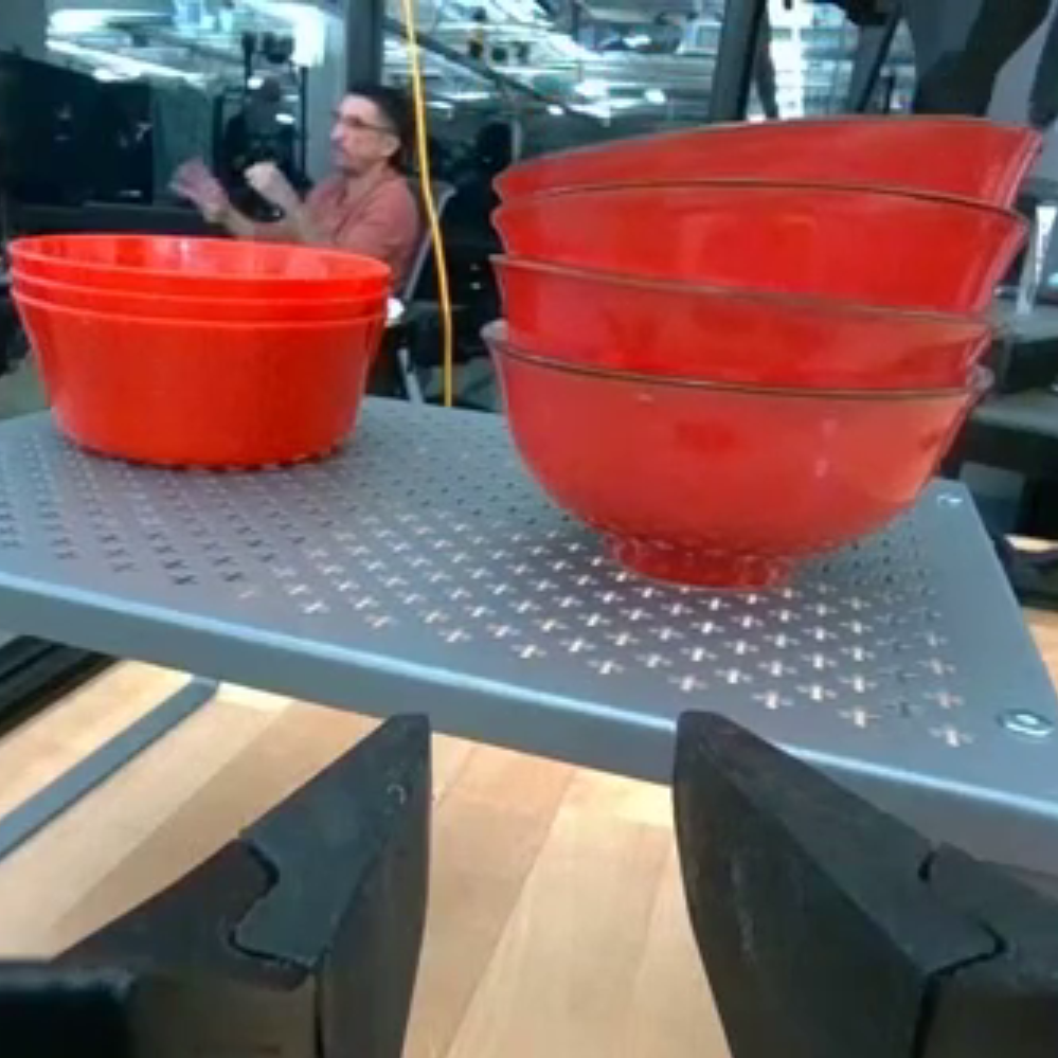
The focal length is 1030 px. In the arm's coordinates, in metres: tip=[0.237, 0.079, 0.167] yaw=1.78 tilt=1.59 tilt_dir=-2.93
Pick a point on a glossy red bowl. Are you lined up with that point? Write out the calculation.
Glossy red bowl: at (227, 395)
Spot straight below the gripper: below the picture
Gap right in the picture ≈ -0.085 m
Gap up in the picture ≈ 0.219 m
Picture right, in the arm's axes = (cos(yaw), sin(yaw)) = (cos(1.78), sin(1.78)) = (-0.208, 0.978)
Picture up, in the arm's axes = (-sin(yaw), cos(yaw)) = (-0.978, -0.208)
Move = gap right × picture right + gap up × picture up = -0.085 × (-0.208, 0.978) + 0.219 × (-0.978, -0.208) = (-0.197, -0.129) m
New position = tip + move = (0.237, 0.079) + (-0.197, -0.129) = (0.040, -0.050) m
Length of the move = √((-0.197)² + (-0.129)²) = 0.235 m
Lined up (within 0.02 m)? 0.235 ≥ 0.02, so no
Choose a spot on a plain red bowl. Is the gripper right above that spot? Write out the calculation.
Plain red bowl: at (878, 249)
Spot straight below the gripper: below the picture
Gap right in the picture ≈ 0.062 m
Gap up in the picture ≈ 0.105 m
Picture right, in the arm's axes = (cos(yaw), sin(yaw)) = (cos(1.78), sin(1.78)) = (-0.208, 0.978)
Picture up, in the arm's axes = (-sin(yaw), cos(yaw)) = (-0.978, -0.208)
Move = gap right × picture right + gap up × picture up = 0.062 × (-0.208, 0.978) + 0.105 × (-0.978, -0.208) = (-0.116, 0.039) m
New position = tip + move = (0.237, 0.079) + (-0.116, 0.039) = (0.121, 0.118) m
Length of the move = √((-0.116)² + 0.039²) = 0.122 m
Lined up (within 0.02 m)? 0.122 ≥ 0.02, so no
